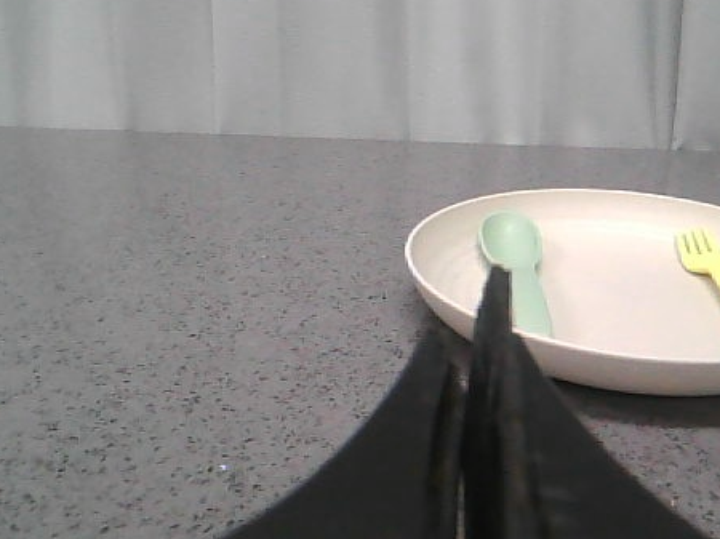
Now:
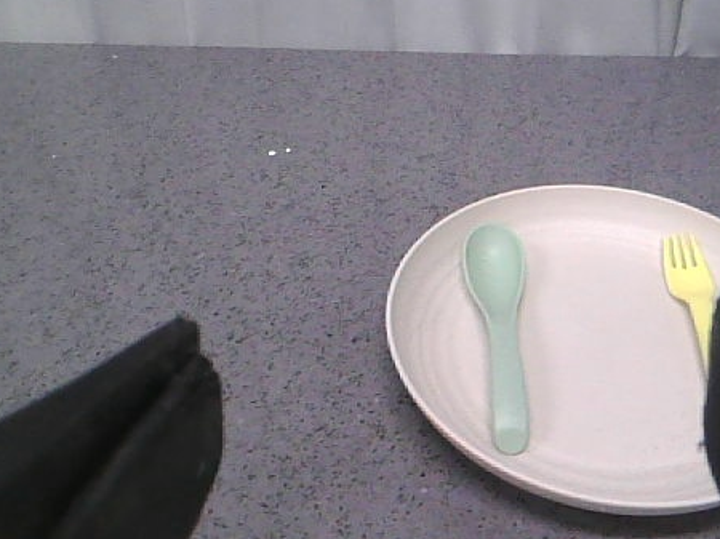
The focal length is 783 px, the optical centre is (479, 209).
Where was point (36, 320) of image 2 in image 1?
[48, 279]
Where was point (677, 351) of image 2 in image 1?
[700, 309]
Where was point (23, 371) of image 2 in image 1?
[30, 308]
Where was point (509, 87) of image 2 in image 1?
[518, 162]
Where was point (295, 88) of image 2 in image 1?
[314, 158]
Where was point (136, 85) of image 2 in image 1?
[163, 153]
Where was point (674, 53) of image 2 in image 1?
[671, 147]
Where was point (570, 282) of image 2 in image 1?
[587, 264]
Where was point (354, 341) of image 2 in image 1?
[370, 298]
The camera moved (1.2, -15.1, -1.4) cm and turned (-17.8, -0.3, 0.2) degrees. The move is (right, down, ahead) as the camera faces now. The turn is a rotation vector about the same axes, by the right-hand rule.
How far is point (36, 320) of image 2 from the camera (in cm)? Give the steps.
Match in image 1: (48, 279)
Lens distortion: small
Without the rotation = (48, 279) rotated by (17.8, 0.3, -0.2) degrees = (44, 34)
Shift in y = 34 − 320 = -286 px
Pixels from centre = 34 − 209 = -175 px
Depth = (focal length × move down − pixels from centre × move ahead) / shift = (783 × (-15.1) − (-175) × (-1.4)) / (-286) = (-11823.3 − 245) / (-286) = -12068.3 / (-286) = 42.2 cm
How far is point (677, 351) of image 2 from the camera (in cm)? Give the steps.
Match in image 1: (700, 309)
Lens distortion: small
Without the rotation = (700, 309) rotated by (17.8, 0.3, -0.2) degrees = (706, 63)
Shift in y = 63 − 351 = -288 px
Pixels from centre = 63 − 209 = -146 px
Depth = (focal length × move down − pixels from centre × move ahead) / shift = (783 × (-15.1) − (-146) × (-1.4)) / (-288) = (-11823.3 − 204.4) / (-288) = -12027.7 / (-288) = 41.8 cm
